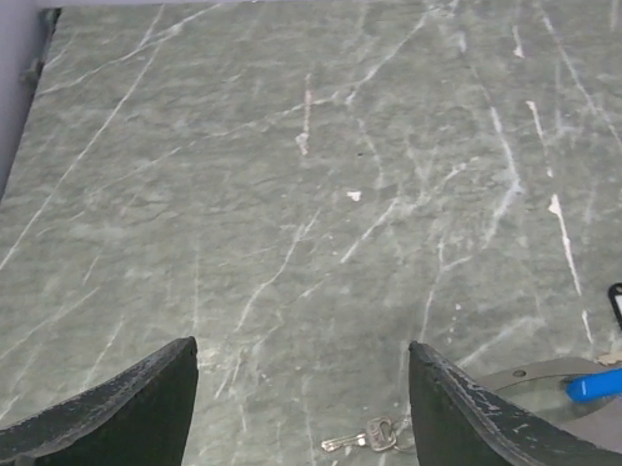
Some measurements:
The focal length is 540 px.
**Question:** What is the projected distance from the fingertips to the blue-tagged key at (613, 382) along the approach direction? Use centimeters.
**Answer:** Approx. 11.4 centimeters.

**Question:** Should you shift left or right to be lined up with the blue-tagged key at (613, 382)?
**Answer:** Right.

